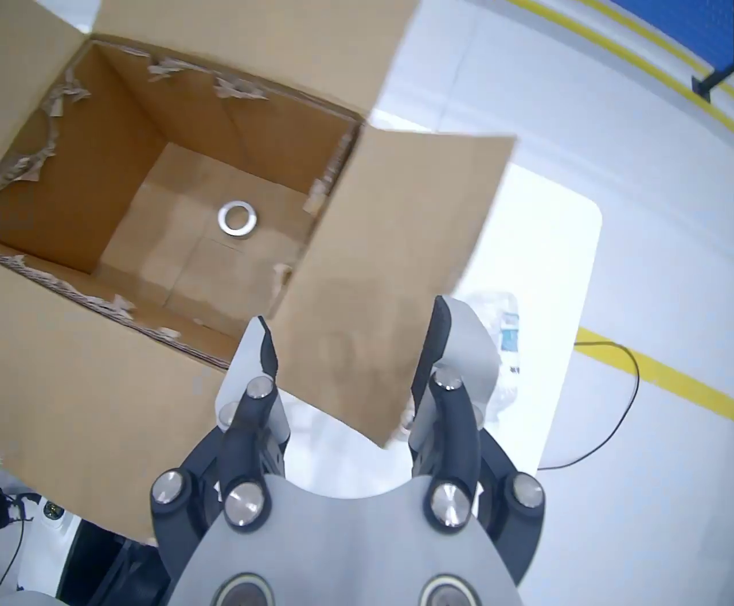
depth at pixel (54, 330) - 0.196 m
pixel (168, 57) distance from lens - 0.244 m
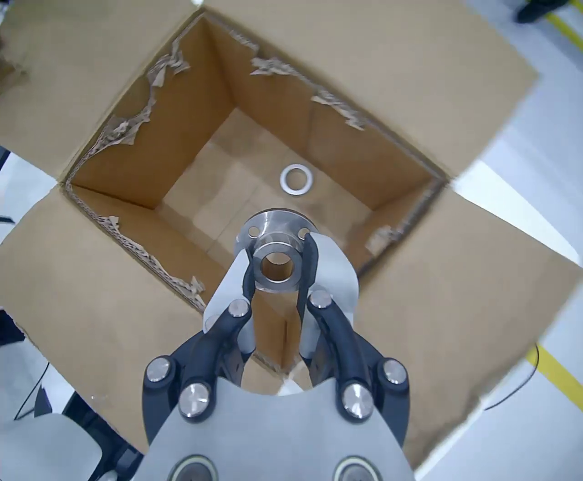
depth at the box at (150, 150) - 0.285 m
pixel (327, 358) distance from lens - 0.074 m
